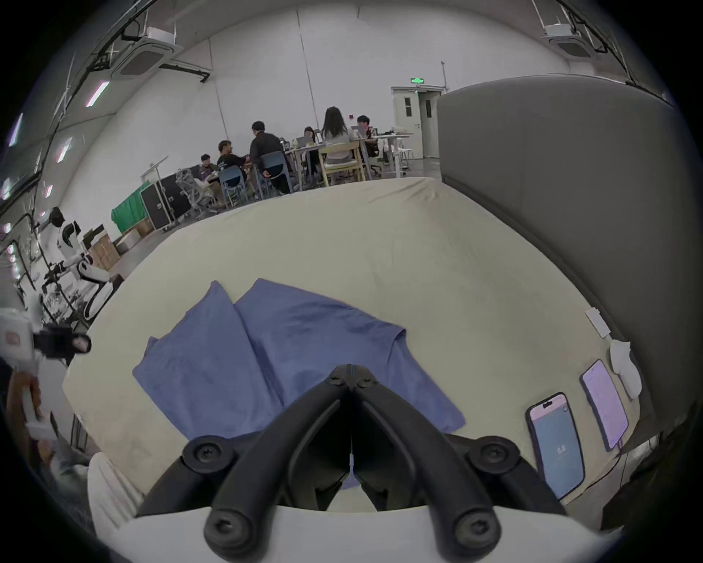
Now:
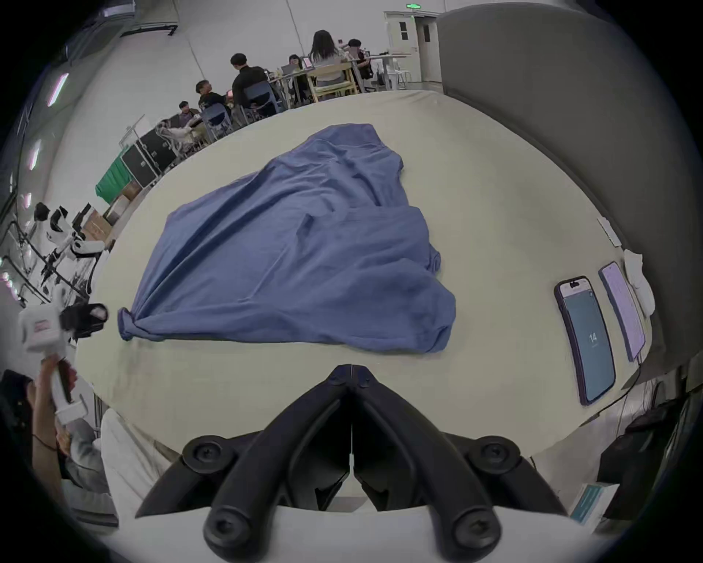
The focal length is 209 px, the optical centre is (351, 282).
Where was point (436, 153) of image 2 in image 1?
[428, 265]
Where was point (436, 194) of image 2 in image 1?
[422, 318]
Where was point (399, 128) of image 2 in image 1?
[397, 231]
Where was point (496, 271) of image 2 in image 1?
[468, 401]
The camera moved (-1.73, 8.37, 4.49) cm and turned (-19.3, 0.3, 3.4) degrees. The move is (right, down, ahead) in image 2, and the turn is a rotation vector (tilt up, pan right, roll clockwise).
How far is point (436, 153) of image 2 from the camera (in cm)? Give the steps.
Match in image 1: (428, 265)
Lens distortion: too large to triangulate
Estimated depth ~ 38.0 cm
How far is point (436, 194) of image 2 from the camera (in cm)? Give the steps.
Match in image 1: (422, 318)
Lens distortion: too large to triangulate
Estimated depth ~ 31.0 cm
